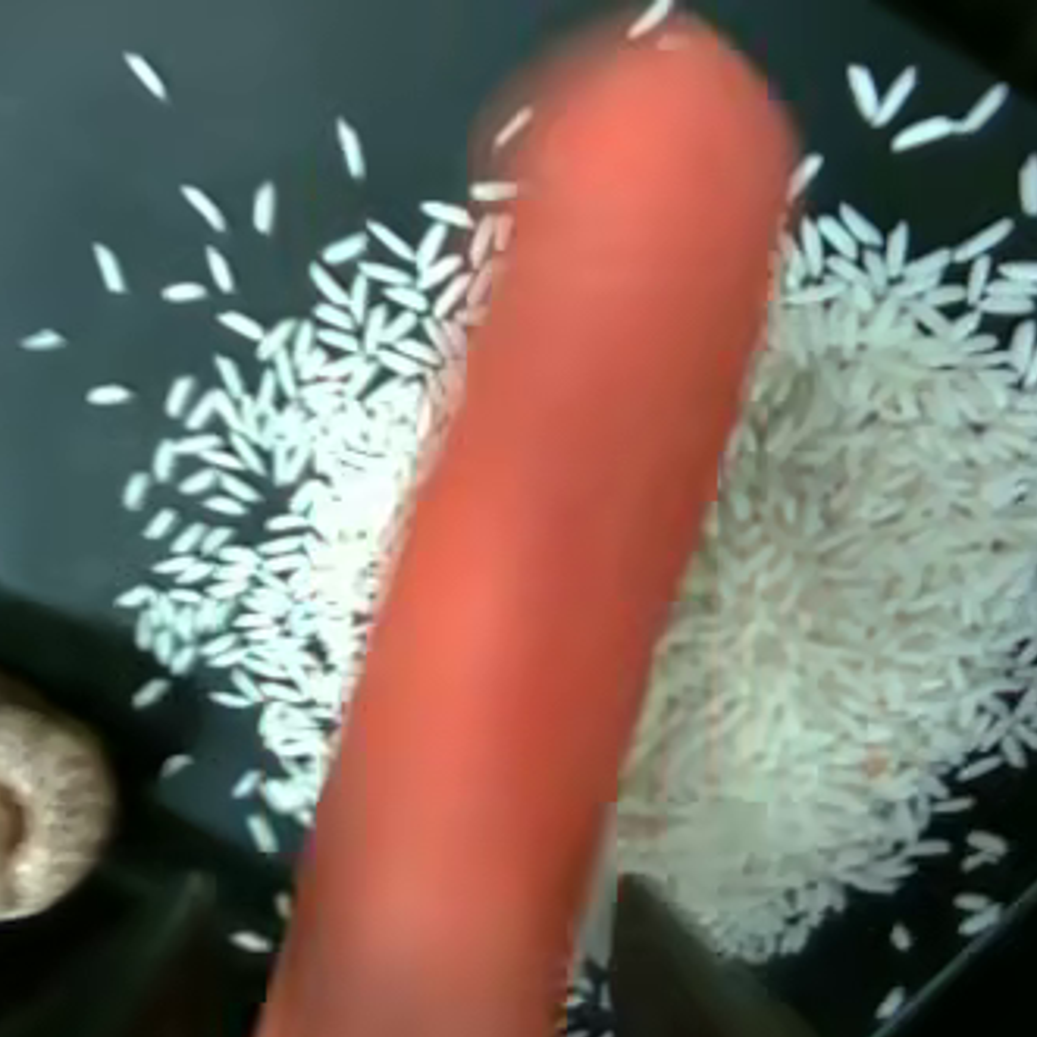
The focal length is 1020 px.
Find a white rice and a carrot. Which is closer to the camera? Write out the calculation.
White rice: at (888, 565), depth ≈ 13.5 cm
Carrot: at (509, 565), depth ≈ 11.1 cm
Depths: 11.1 < 13.5
Closer: carrot
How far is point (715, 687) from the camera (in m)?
0.14
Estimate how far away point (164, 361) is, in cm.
13.9
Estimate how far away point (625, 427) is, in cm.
10.9
